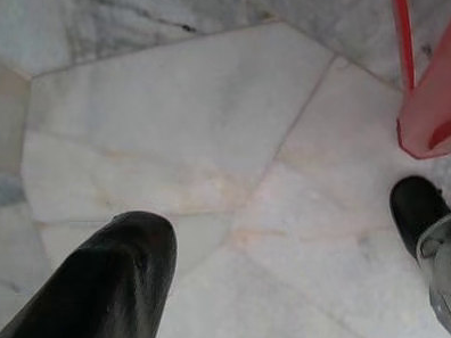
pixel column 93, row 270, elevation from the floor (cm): 57.8
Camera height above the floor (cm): 64.0
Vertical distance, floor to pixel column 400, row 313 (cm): 0.0
